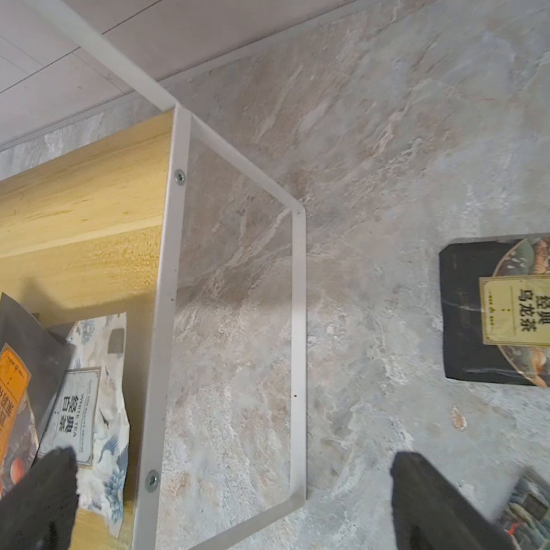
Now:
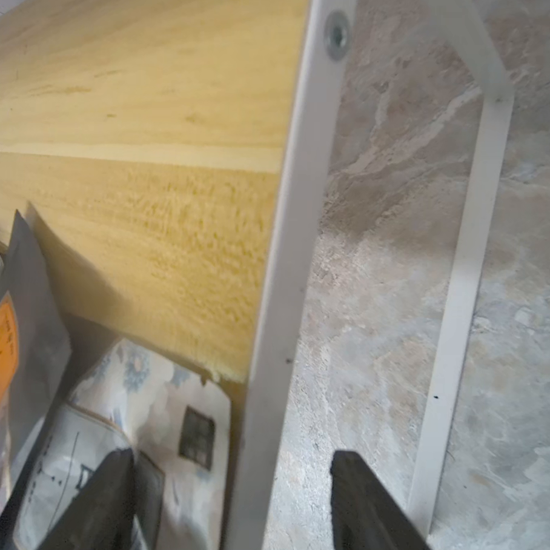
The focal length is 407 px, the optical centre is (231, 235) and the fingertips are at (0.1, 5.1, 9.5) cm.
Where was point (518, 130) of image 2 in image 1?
[310, 227]
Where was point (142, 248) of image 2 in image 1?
[104, 274]
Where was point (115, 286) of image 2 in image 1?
[89, 298]
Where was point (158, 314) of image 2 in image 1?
[113, 299]
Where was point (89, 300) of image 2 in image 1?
[73, 310]
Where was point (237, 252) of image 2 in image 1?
[148, 258]
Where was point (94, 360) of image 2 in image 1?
[71, 345]
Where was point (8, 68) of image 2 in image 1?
[7, 208]
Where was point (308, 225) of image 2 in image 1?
[176, 242]
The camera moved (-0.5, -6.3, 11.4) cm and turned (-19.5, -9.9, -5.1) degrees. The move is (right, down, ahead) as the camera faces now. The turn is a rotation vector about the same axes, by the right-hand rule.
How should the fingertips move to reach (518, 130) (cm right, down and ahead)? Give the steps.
Same point in image 1: (310, 227)
Lens distortion: small
With the camera's turn undone = (310, 227) rotated by (19.5, 9.9, 5.1) degrees = (402, 89)
Disparity in x = 402 - 518 = -116 px
Pixels from centre = 402 - 231 = 171 px
Depth = (focal length × move right - pixels from centre × move ahead) / disparity = (407 × (-0.5) - 171 × 11.4) / (-116) = (-203.5 - 1949.4) / (-116) = -2152.9 / (-116) = 18.6 cm
Right of the camera ≈ 13.2 cm
Down from the camera ≈ -4.5 cm
Offset = (right, down, depth) - fingertips = (13.2, -4.5, 18.6) - (0.1, 5.1, 9.5) = (13.1, -9.6, 9.1) cm
Is that point where the fingertips would close? no
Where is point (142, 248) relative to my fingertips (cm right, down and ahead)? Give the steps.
Same point in image 1: (104, 274)
Lens distortion: small
With the camera's turn undone = (104, 274) rotated by (19.5, 9.9, 5.1) degrees = (179, 126)
Disparity in y = 126 - 248 = -122 px
Pixels from centre = 126 - 235 = -109 px
Depth = (focal length × move down - pixels from centre × move ahead) / disparity = (407 × (-6.3) - (-109) × 11.4) / (-122) = (-2564.1 - (-1242.6)) / (-122) = -1321.5 / (-122) = 10.8 cm
Right of the camera = (x - centre x) × depth / focal length = (142 - 231) × 10.8 / 407 = -2.4 cm
Down from the camera = (y - centre y) × depth / focal length = (248 - 235) × 10.8 / 407 = 0.3 cm
Offset = (right, down, depth) - fingertips = (-2.4, 0.3, 10.8) - (0.1, 5.1, 9.5) = (-2.5, -4.8, 1.3) cm
Is that point where the fingertips would close? no
